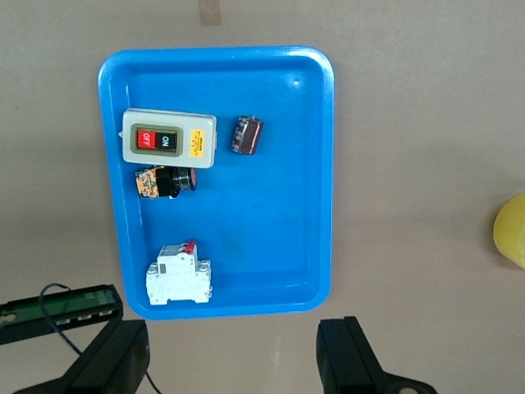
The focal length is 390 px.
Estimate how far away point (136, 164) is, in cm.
46.7
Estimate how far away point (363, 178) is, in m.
0.497
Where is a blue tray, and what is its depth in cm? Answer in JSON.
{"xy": [258, 213], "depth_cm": 50.2}
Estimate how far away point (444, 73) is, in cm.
46.7
